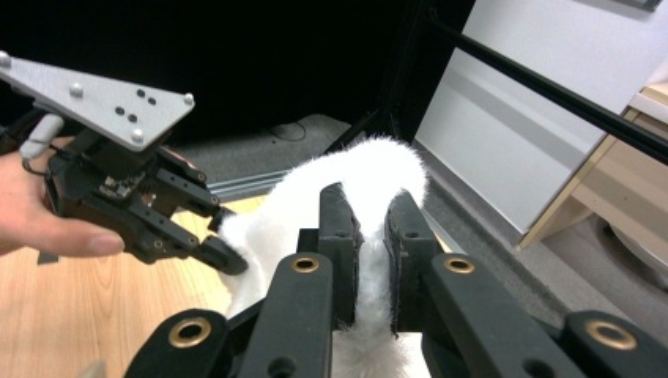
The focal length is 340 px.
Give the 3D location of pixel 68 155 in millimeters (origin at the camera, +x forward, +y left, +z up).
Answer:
(193, 151, 19)

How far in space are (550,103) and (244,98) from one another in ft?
3.959

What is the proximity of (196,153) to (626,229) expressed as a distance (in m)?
1.696

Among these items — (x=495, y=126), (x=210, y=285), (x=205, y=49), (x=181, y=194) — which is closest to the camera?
(x=181, y=194)

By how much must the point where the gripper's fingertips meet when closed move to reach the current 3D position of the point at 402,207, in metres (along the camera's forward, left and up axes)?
(-0.017, -0.010, 0.001)

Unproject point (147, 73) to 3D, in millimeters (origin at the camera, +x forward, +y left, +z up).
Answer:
(1223, 668, 415)

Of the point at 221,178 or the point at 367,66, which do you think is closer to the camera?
the point at 221,178

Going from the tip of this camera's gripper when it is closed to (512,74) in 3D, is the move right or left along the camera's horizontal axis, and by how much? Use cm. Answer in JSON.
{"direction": "right", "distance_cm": 52.9}

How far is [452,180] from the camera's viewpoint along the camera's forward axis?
167.3cm

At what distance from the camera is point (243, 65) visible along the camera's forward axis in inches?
54.69

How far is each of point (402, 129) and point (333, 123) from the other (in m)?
0.479

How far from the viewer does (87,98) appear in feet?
0.556

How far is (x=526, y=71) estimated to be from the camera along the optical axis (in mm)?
986

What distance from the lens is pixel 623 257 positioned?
5.017 ft

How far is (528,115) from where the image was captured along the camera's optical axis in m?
1.297

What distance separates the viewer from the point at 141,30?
111.8cm

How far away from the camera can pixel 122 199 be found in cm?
20.7

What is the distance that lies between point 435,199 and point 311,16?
3.239ft

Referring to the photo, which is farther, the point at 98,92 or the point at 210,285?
the point at 210,285

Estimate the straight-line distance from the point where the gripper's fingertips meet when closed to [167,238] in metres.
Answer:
0.164

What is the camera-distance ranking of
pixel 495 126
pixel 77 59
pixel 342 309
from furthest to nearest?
1. pixel 495 126
2. pixel 77 59
3. pixel 342 309

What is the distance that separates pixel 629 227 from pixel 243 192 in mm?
1398

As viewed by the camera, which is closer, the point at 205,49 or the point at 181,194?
the point at 181,194

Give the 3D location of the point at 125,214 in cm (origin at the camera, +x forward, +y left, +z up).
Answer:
(20.7, 12.7, -1.6)

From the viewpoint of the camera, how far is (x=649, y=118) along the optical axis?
1003 mm

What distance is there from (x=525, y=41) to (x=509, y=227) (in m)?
0.741

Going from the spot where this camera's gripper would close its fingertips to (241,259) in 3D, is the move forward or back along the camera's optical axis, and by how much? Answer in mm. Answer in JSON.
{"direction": "forward", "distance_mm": 135}
